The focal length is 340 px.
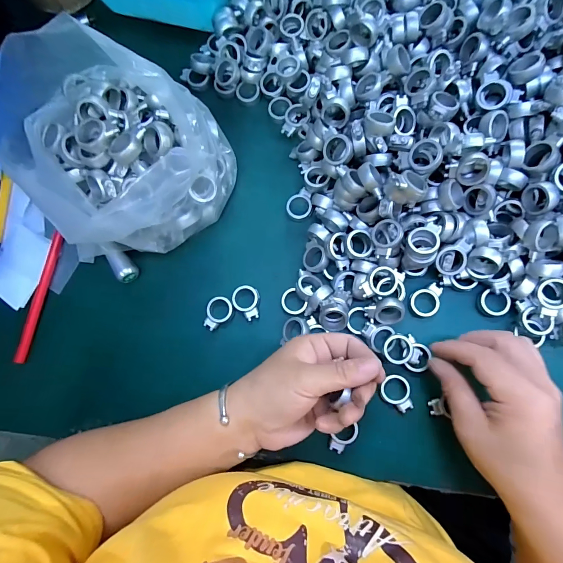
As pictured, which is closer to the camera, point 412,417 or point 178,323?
point 412,417

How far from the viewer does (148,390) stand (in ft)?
1.106

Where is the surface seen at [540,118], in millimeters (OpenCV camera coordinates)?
(218, -136, 287)

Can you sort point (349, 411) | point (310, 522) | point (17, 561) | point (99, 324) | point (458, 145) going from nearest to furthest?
1. point (17, 561)
2. point (310, 522)
3. point (349, 411)
4. point (458, 145)
5. point (99, 324)

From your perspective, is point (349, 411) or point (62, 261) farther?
point (62, 261)

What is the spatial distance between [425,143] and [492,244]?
103mm

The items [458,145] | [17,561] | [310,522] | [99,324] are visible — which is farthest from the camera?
[99,324]

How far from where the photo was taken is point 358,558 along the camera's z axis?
0.190m

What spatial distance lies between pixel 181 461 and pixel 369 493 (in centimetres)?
15.3

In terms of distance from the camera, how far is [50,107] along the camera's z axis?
0.995 ft

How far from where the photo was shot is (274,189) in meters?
0.350

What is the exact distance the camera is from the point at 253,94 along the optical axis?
1.212ft

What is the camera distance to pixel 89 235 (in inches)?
11.44

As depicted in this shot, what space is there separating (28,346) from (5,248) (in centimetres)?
10.9

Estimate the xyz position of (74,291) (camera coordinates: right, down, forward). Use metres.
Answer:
(-0.217, 0.011, 0.363)

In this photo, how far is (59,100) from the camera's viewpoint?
0.306 meters

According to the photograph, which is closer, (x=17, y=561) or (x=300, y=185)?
(x=17, y=561)

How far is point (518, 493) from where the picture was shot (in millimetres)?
211

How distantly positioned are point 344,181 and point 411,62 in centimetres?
13.3

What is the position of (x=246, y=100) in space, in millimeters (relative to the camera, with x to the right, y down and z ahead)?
(-36, -190, 369)

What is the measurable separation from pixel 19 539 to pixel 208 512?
9.3 cm

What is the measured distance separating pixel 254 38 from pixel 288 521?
0.427m

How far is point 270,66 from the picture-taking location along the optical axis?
365 millimetres
